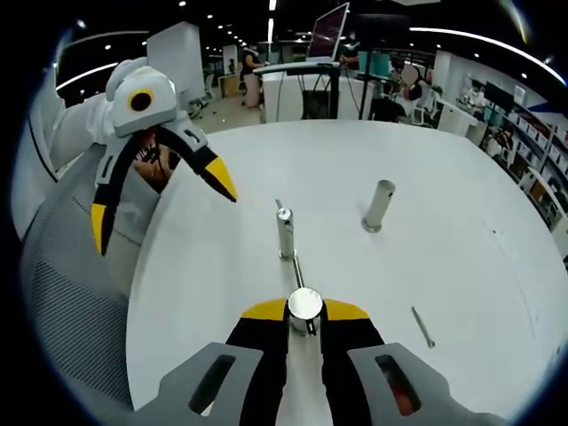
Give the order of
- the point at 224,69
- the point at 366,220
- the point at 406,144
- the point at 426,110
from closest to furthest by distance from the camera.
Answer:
1. the point at 366,220
2. the point at 406,144
3. the point at 426,110
4. the point at 224,69

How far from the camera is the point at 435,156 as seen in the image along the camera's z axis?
37.8cm

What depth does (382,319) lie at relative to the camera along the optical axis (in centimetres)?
14.5

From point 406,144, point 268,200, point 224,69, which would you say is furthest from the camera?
point 224,69

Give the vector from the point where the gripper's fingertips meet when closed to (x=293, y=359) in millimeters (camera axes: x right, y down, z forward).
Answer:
(-6, 58, 0)

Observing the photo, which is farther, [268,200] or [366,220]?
[268,200]

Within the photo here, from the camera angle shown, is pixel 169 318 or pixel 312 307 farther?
pixel 169 318

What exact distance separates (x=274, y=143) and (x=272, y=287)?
0.313 m

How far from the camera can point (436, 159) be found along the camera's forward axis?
14.51 inches

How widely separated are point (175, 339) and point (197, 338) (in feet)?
0.088

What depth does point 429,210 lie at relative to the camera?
0.242 metres

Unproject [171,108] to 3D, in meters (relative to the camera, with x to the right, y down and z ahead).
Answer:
(-0.130, -0.114, 0.142)

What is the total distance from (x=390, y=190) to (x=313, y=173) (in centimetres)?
15.1

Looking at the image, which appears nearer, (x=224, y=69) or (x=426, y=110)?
(x=426, y=110)

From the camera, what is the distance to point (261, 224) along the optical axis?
0.230 metres

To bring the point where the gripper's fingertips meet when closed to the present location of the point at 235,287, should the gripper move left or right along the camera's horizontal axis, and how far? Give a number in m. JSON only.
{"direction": "left", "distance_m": 0.063}

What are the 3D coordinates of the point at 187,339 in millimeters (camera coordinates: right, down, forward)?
(-103, 116, 131)

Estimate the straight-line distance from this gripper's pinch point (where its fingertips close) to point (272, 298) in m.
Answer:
0.050

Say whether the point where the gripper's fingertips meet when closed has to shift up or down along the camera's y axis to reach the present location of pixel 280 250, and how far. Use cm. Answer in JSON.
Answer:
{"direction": "up", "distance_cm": 2.7}

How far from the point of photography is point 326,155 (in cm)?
34.5

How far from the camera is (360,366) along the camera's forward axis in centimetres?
4.5

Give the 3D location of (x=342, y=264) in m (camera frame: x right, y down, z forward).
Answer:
(0.049, 0.049, 0.190)

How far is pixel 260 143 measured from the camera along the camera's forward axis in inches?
15.33

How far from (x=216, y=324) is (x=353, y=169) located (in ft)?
1.001

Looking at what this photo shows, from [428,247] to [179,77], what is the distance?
423.4 centimetres

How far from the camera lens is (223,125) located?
104.17 inches

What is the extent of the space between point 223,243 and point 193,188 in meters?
0.141
